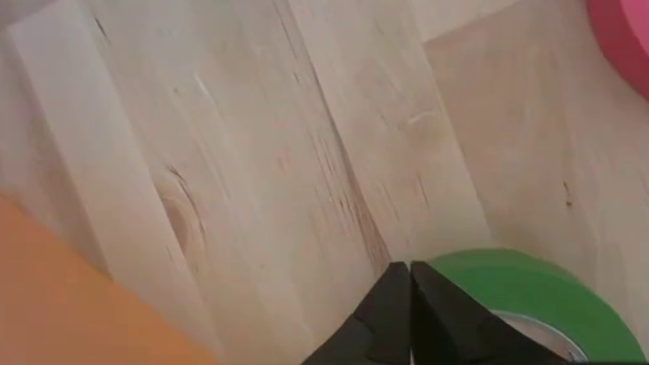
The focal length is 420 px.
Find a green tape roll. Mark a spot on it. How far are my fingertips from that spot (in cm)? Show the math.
Where the fingertips would meet: pixel (410, 278), depth ≈ 10.9 cm
Green tape roll: pixel (517, 283), depth ≈ 15.0 cm
Forward = object depth - fingertip depth = 15.0 - 10.9 = 4.1 cm
Right of the fingertips ≈ 4.3 cm
Down from the fingertips ≈ 0.9 cm
Straight-line distance = sqrt(forward^2 + right^2 + down^2) = sqrt(4.1^2 + 4.3^2 + 0.9^2) = 6.0 cm
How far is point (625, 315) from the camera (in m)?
0.172
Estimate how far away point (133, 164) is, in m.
0.196
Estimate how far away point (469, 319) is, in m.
0.072
